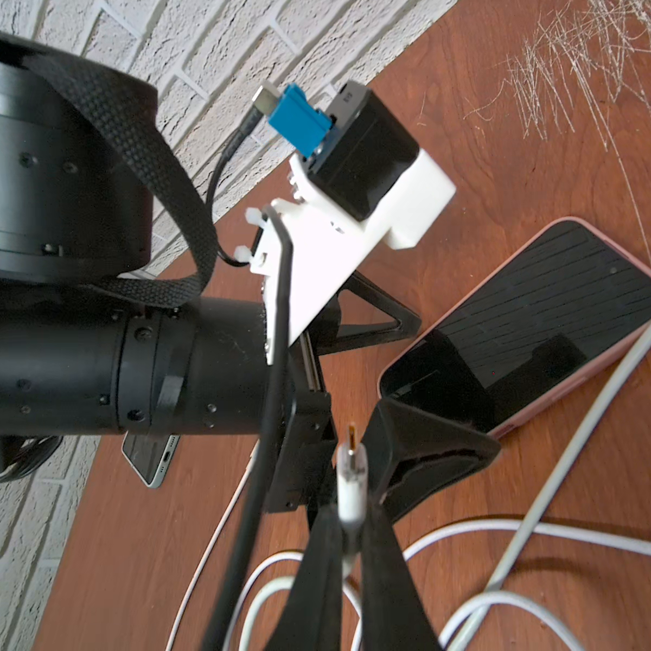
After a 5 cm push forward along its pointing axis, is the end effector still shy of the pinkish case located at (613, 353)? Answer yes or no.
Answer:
Yes.
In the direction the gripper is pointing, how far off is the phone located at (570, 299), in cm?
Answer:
About 11 cm.
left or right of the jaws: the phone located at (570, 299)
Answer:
Right.
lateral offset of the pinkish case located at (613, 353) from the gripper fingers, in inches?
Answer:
Right by 5 in.
